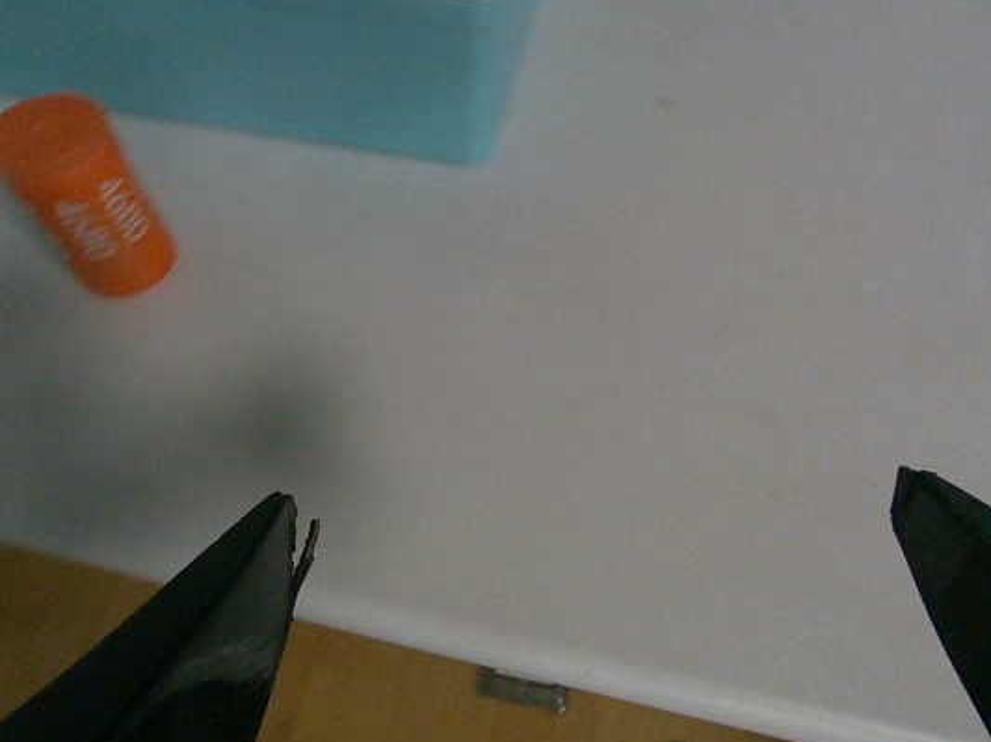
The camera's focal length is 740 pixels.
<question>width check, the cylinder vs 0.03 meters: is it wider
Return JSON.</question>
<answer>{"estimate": true}</answer>
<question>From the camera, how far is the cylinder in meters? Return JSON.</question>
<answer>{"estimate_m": 0.286}</answer>
